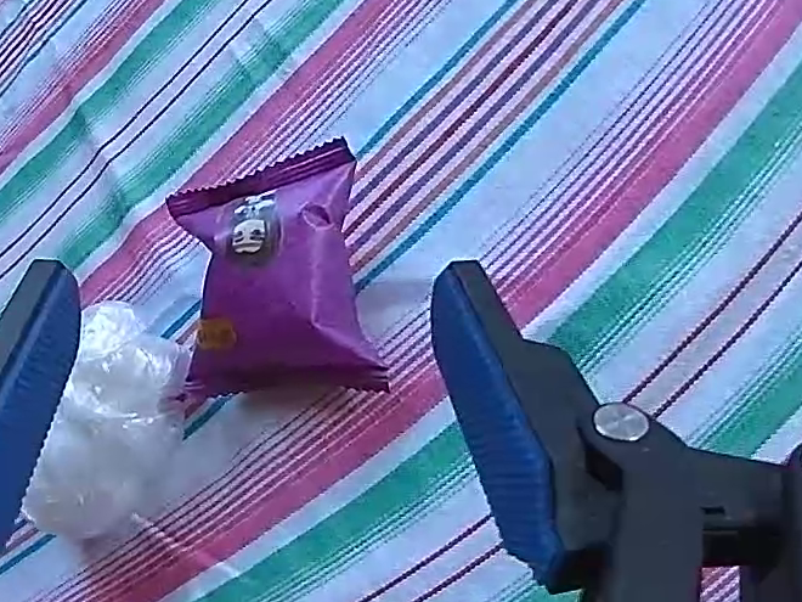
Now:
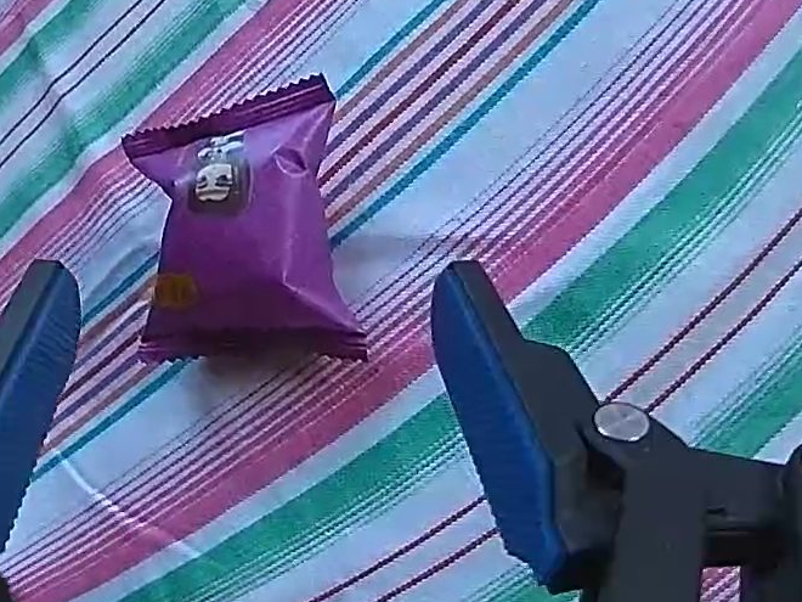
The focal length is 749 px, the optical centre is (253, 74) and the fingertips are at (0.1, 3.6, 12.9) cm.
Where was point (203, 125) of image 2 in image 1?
[238, 186]
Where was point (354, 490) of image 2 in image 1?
[379, 510]
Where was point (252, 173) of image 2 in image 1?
[283, 228]
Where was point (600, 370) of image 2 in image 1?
[598, 389]
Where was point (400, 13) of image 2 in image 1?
[414, 79]
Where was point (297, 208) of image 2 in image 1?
[323, 258]
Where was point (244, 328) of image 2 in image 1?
[278, 367]
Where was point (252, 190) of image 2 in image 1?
[282, 242]
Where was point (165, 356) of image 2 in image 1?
[208, 394]
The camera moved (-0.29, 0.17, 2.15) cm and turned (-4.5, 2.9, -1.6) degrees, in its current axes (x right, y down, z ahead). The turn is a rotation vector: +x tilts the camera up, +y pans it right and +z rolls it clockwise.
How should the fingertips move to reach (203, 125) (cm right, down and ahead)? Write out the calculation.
Same point in image 1: (238, 186)
Lens distortion: small
Corrected for the turn = (238, 186) rotated by (4.5, -2.9, 1.6) degrees = (198, 126)
Parallax in x = 198 - 203 = -5 px, too small to triangulate
Depth ≈ 18.2 cm
Right of the camera = (x - centre x) × depth / focal length = (203 - 253) × 18.2 / 749 = -1.2 cm
Down from the camera = (y - centre y) × depth / focal length = (125 - 74) × 18.2 / 749 = 1.2 cm
Offset = (right, down, depth) - fingertips = (-1.2, 1.2, 18.2) - (0.1, 3.6, 12.9) = (-1.3, -2.4, 5.3) cm
If I closed now, would that point be between the fingertips? no
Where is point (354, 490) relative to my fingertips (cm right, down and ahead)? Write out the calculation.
Same point in image 1: (379, 510)
Lens distortion: too large to triangulate
Depth ≈ 15.2 cm
Right of the camera ≈ 2.3 cm
Down from the camera ≈ 9.5 cm
Offset = (right, down, depth) - fingertips = (2.3, 9.5, 15.2) - (0.1, 3.6, 12.9) = (2.2, 5.9, 2.3) cm
If I closed now, would that point be between the fingertips? no
